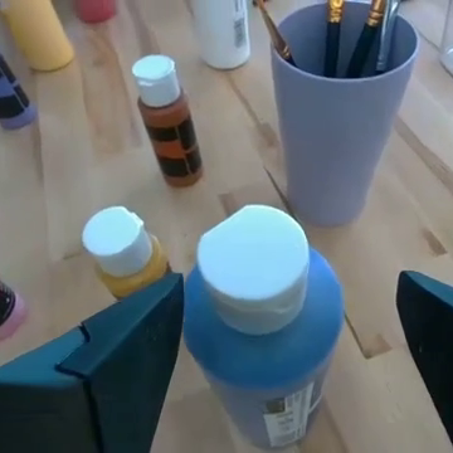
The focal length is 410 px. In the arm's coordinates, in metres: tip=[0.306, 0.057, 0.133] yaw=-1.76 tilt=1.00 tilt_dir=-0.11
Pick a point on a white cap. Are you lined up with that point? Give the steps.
White cap: at (262, 330)
Spot straight below the gripper: (300, 291)
Error right in the picture ≈ -0.010 m
Error up in the picture ≈ -0.013 m
Picture right, in the arm's axes = (cos(yaw), sin(yaw)) = (cos(-1.76), sin(-1.76)) = (-0.188, -0.982)
Picture up, in the arm's axes = (-sin(yaw), cos(yaw)) = (0.982, -0.188)
Move = error right × picture right + error up × picture up = -0.010 × (-0.188, -0.982) + (-0.013) × (0.982, -0.188) = (-0.011, 0.012) m
New position = tip + move = (0.306, 0.057) + (-0.011, 0.012) = (0.295, 0.069) m
Length of the move = √((-0.011)² + 0.012²) = 0.016 m
Lined up (within 0.02 m)? 0.016 < 0.02, so yes
